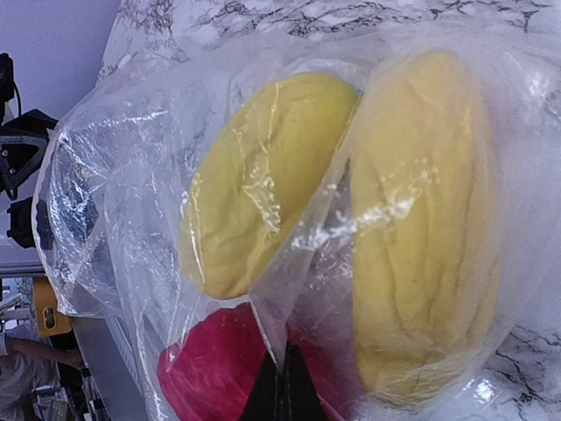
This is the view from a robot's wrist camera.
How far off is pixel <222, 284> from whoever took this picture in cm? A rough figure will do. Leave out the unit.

12

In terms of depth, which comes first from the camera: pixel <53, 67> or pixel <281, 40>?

pixel <281, 40>

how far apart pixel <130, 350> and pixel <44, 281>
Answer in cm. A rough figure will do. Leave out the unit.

55

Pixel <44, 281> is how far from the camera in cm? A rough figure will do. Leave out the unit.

66

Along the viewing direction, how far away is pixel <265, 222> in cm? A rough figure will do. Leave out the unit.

11

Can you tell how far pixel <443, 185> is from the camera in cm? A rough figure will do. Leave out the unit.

7

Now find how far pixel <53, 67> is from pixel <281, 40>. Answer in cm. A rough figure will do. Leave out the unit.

63

